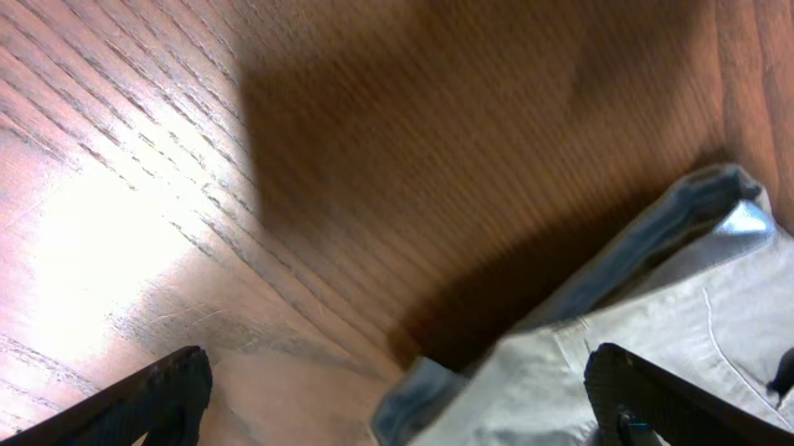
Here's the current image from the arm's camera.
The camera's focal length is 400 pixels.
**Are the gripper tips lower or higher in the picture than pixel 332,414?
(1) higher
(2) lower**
1

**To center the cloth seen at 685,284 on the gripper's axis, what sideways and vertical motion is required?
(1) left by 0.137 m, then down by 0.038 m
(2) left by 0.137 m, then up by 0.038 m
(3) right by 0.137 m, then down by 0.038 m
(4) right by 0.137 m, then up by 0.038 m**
3

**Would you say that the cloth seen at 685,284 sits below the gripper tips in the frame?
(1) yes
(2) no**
2

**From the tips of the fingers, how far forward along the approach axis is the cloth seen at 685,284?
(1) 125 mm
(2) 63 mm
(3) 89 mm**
3

